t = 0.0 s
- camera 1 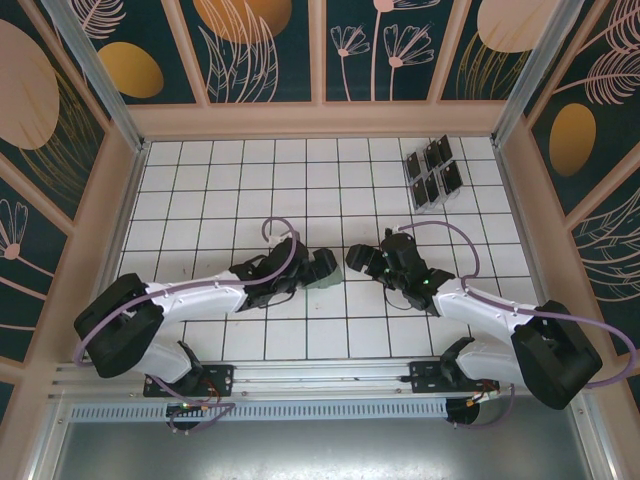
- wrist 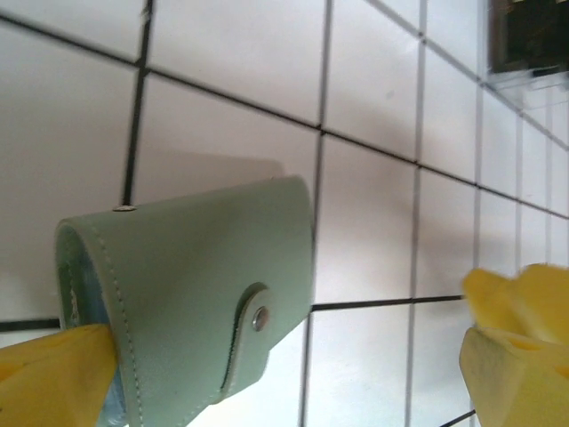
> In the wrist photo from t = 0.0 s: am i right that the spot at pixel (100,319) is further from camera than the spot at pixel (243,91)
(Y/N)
N.
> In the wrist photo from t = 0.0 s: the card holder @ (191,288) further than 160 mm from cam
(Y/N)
N.
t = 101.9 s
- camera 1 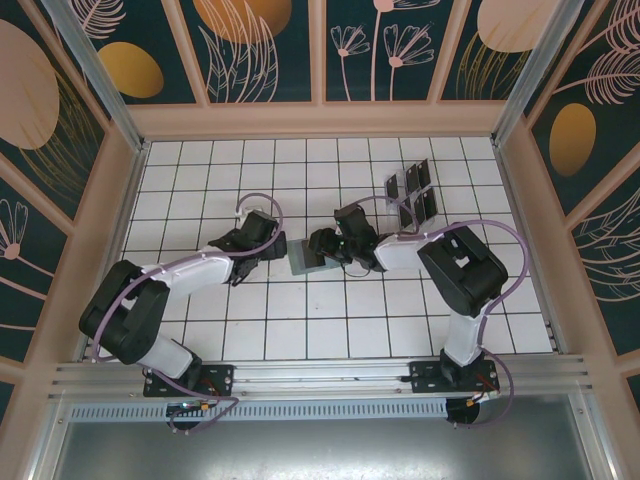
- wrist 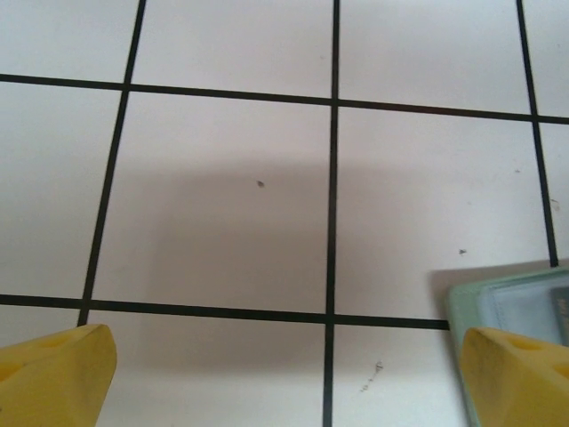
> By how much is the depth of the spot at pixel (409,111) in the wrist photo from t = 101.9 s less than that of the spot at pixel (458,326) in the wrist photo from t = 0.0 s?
123 mm.
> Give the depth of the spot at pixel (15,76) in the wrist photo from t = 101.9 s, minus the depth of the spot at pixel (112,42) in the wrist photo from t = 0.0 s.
30 mm.
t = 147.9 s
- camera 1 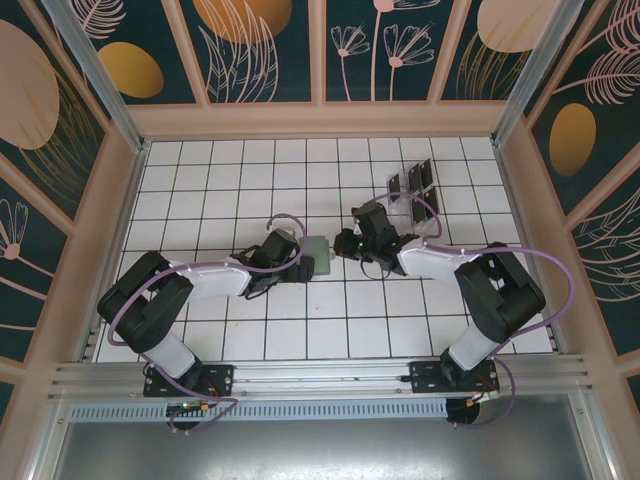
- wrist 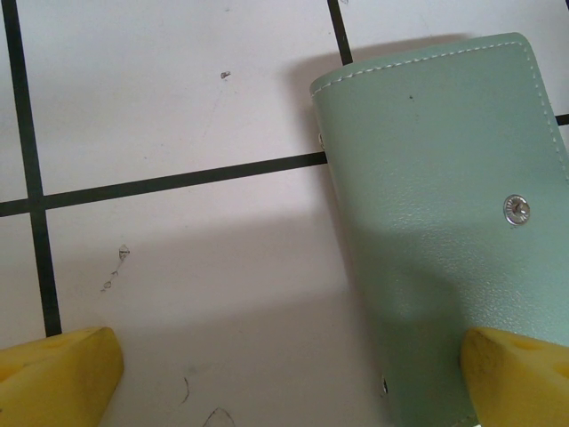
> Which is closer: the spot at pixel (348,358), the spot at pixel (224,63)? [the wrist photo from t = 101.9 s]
The spot at pixel (348,358).
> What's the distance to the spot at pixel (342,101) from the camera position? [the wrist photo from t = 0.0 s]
213 mm.
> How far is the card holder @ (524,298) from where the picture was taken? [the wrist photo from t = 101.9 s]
150 mm.
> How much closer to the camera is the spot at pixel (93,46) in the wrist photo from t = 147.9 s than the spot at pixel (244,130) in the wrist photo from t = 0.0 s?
65 mm.
